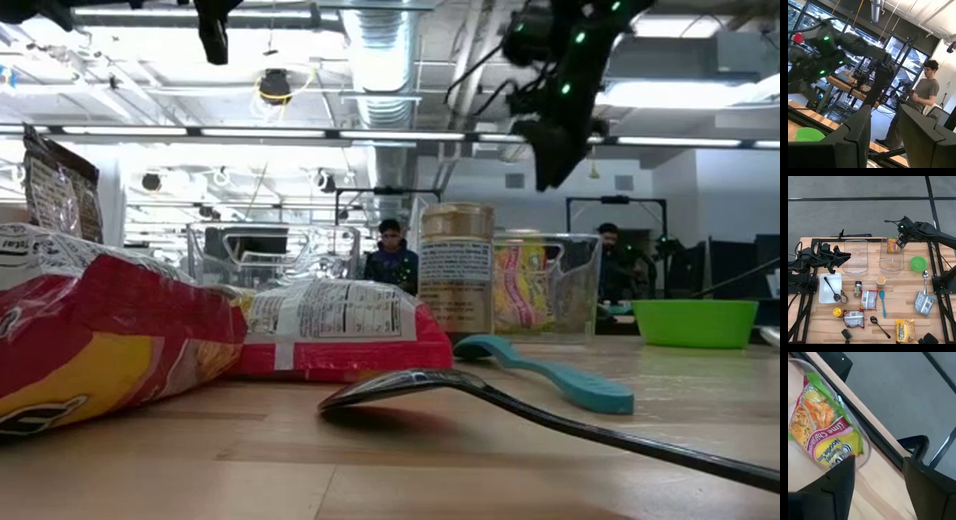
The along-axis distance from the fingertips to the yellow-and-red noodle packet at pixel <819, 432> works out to 10.1 cm.
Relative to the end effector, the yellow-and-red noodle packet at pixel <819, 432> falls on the left.
